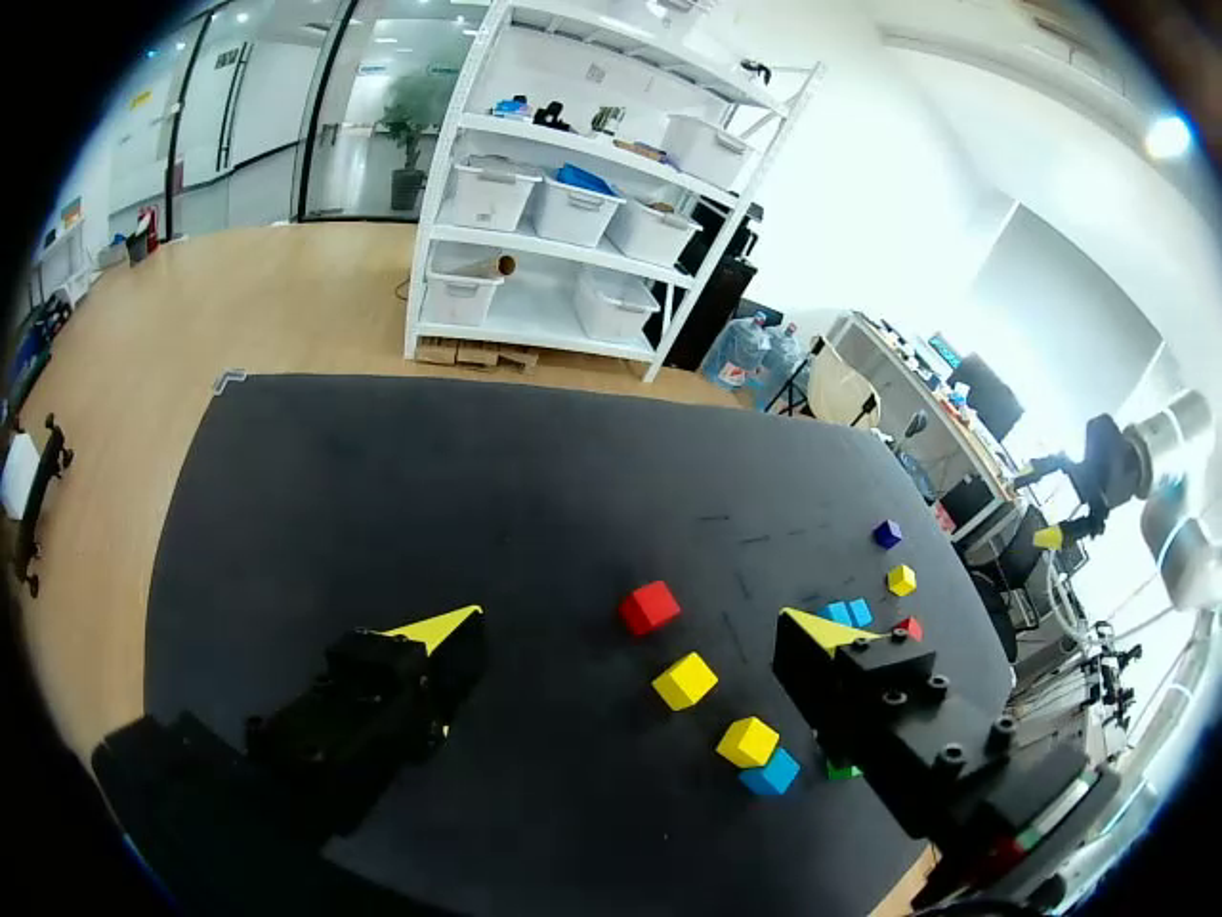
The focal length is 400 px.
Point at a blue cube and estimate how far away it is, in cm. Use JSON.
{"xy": [766, 782], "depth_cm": 21.4}
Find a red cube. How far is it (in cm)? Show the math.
Location: (652, 606)
Opposite edges: (624, 620), (672, 596)
Size in pixels = √((672 - 624)² + (620 - 596)²) = 54 px
Real size ≈ 4.0 cm
Distance from the camera = focal length · real size / size in pixels = 400 · 4.0 / 54 = 29.6 cm
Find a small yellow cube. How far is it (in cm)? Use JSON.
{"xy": [902, 581], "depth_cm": 44.2}
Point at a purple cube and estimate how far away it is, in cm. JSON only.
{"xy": [888, 535], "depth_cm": 50.4}
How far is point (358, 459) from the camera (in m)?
0.283
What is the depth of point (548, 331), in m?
1.545
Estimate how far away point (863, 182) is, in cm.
179.0
